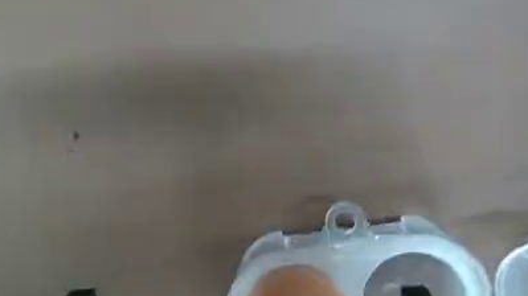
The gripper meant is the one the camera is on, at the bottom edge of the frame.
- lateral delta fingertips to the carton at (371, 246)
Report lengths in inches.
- Right by 1.7 inches
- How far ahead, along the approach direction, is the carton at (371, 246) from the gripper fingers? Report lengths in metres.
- 0.045 metres
